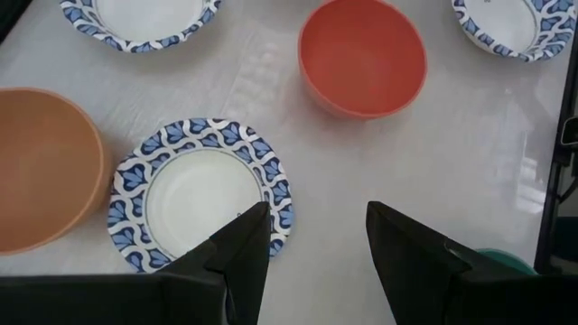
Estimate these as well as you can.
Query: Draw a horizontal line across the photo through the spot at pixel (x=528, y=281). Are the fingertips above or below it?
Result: Above
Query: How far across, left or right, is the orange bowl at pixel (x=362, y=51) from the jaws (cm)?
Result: Right 8.4 cm
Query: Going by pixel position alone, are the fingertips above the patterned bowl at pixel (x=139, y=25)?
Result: No
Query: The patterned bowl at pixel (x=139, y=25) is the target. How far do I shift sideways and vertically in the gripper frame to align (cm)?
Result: Left 20.9 cm, then up 9.7 cm
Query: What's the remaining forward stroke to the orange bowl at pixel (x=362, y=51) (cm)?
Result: 32.6 cm
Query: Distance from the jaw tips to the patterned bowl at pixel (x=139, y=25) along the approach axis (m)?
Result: 0.319 m
